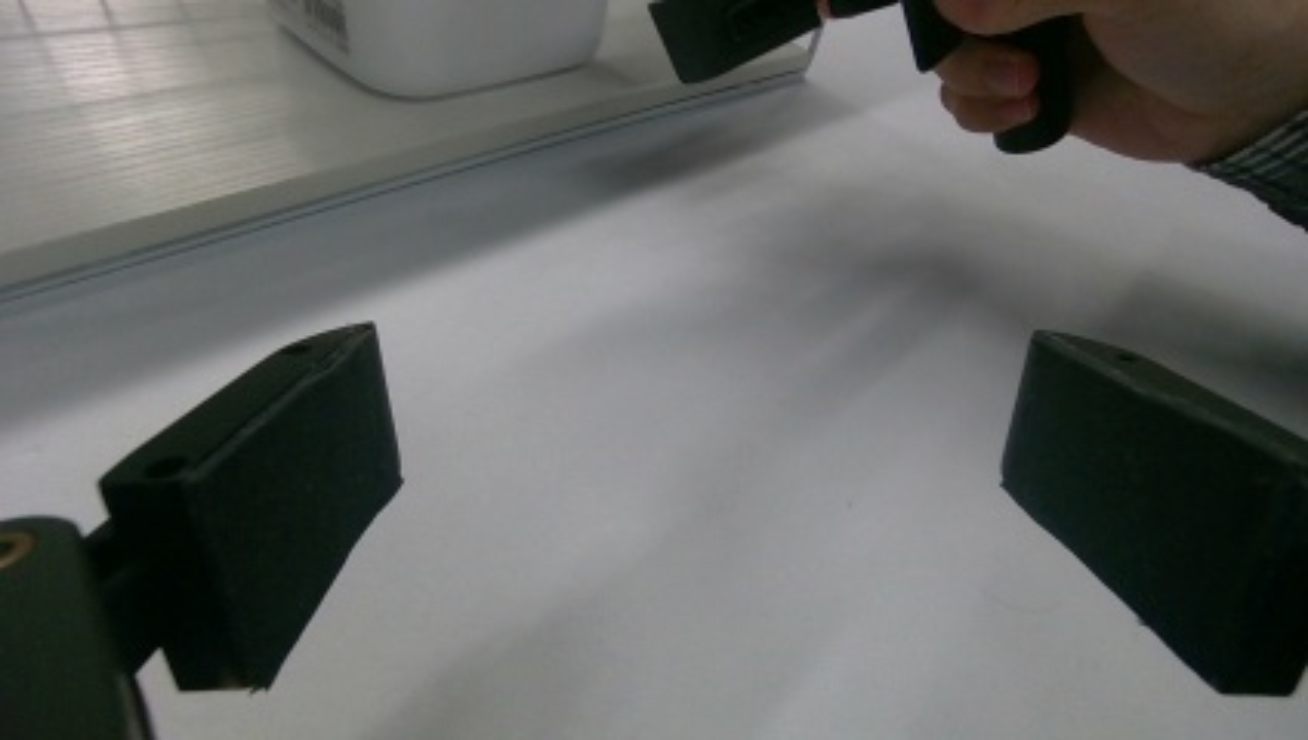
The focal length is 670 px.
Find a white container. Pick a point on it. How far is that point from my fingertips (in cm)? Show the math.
Where the fingertips would meet: at (714, 382), depth ≈ 11.2 cm
White container: at (421, 47), depth ≈ 23.1 cm
Ahead = object depth − fingertip depth = 23.1 − 11.2 = 11.9 cm
Right of the fingertips ≈ -9.1 cm
Down from the fingertips ≈ -11.4 cm
Distance = √(ahead² + right² + down²) = √(11.9² + (-9.1)² + (-11.4)²) = 18.8 cm
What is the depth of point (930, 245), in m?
0.280
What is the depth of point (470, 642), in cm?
13.5
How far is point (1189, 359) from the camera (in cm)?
25.7
